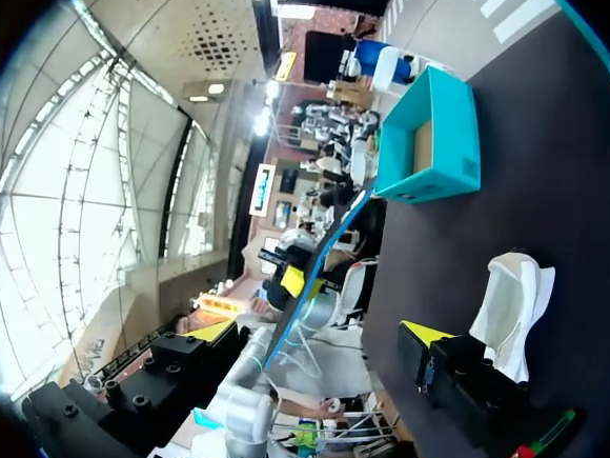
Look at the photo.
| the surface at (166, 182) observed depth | 4.988 metres. |
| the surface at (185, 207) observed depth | 5.845 metres. |
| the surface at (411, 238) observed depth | 0.680 metres. |
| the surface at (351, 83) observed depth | 4.297 metres. |
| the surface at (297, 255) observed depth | 0.346 metres. |
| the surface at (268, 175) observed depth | 6.853 metres. |
